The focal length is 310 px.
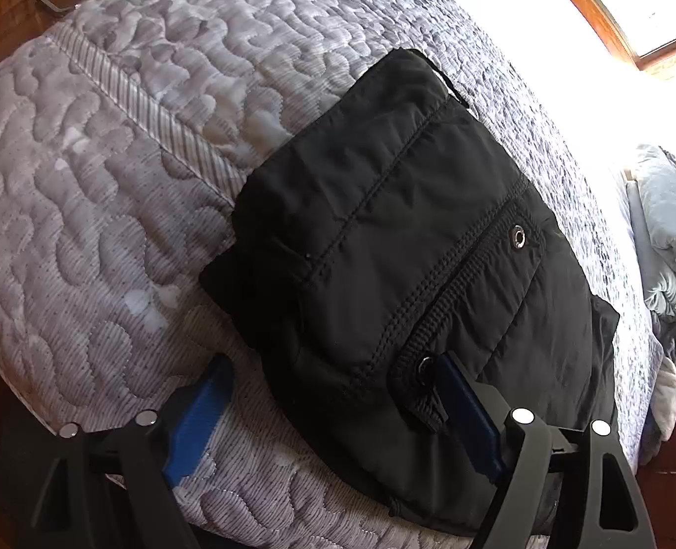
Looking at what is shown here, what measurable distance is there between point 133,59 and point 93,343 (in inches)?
5.98

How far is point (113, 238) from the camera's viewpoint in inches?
4.00

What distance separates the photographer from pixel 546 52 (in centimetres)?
75.8

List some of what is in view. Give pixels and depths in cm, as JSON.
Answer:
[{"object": "grey quilted bed", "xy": [102, 173], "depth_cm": 10.1}, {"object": "black pants", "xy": [413, 252], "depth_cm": 11.6}]

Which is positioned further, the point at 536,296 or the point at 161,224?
the point at 536,296

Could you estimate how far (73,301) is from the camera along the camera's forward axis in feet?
0.289

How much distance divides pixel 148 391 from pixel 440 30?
0.458 m

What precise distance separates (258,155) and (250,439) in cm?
13.1

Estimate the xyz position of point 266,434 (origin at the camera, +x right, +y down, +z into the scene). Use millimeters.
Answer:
(-31, 70, 116)

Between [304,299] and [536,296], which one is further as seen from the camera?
[536,296]

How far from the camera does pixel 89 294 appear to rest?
93 millimetres

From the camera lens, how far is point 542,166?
0.317 meters

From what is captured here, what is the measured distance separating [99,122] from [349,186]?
12.9 cm

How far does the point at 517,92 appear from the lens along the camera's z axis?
35.5cm

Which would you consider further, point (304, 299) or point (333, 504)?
point (333, 504)

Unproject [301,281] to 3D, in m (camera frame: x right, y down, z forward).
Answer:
(-0.011, 0.002, 0.090)

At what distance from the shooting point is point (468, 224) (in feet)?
0.412

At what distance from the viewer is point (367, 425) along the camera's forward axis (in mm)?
106
